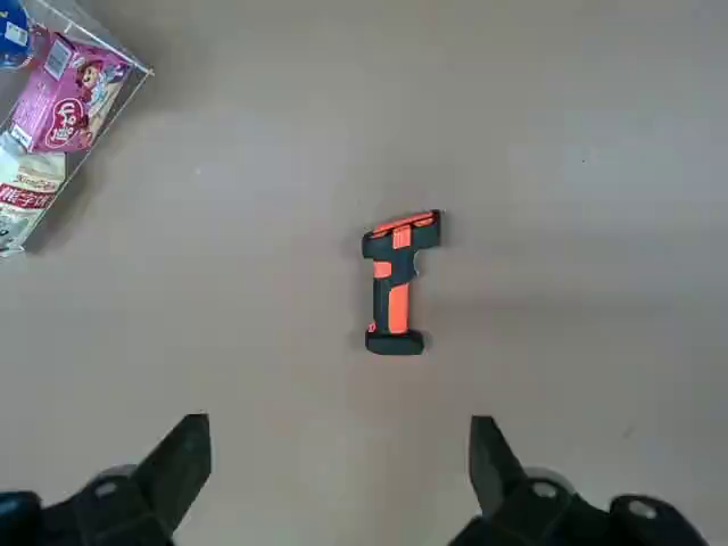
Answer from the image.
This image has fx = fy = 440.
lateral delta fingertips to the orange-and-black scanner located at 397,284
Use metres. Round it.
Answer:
Roughly 0.04 metres to the right for the orange-and-black scanner located at 397,284.
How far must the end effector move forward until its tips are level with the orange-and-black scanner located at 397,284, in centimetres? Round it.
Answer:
The orange-and-black scanner located at 397,284 is 42 centimetres ahead.
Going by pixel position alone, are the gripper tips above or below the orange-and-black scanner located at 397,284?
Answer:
The gripper tips appear below the orange-and-black scanner located at 397,284 in the photo.
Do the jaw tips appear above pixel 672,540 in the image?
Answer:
Yes.
